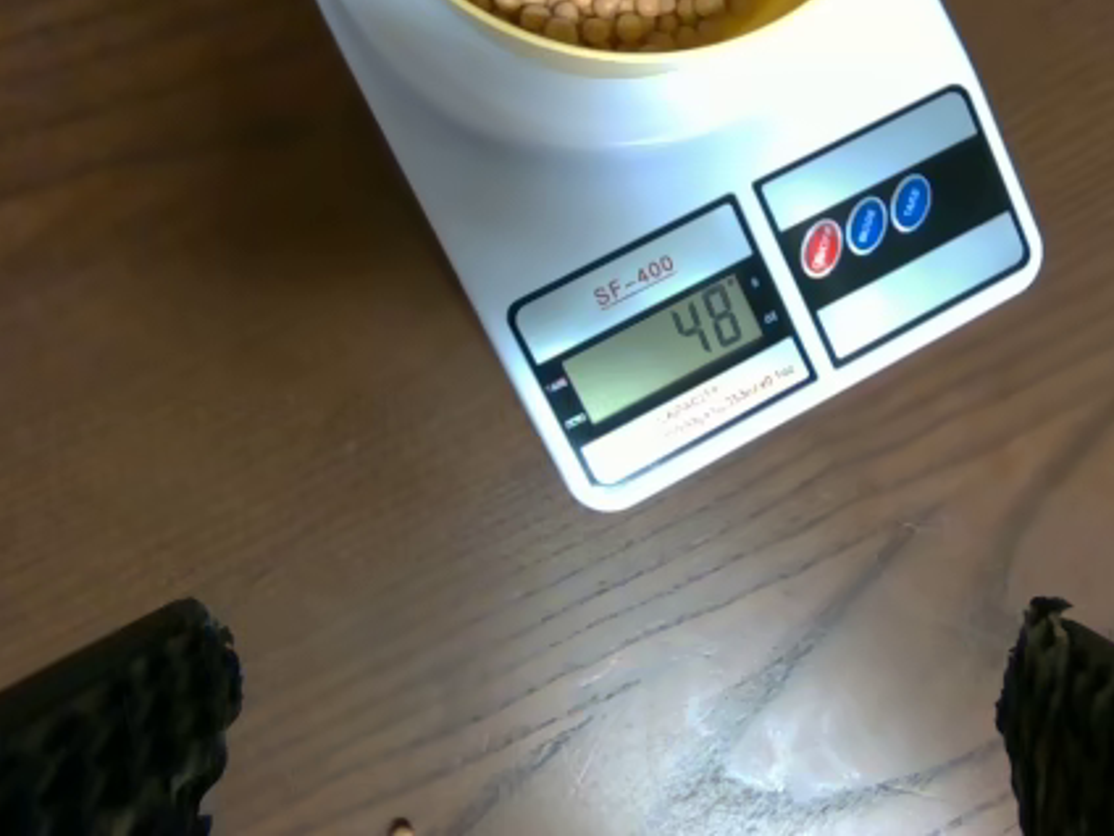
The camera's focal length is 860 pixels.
which direction does the white scale at column 734, row 222 have to move sideways to be centered in the pic?

Left

Relative to the display at column 705, row 324, how far left/right, up/down and forward/back is the white scale at column 734, row 222, using the camera's directions?

0.3 in to the right, 1.1 in up, 0.0 in back

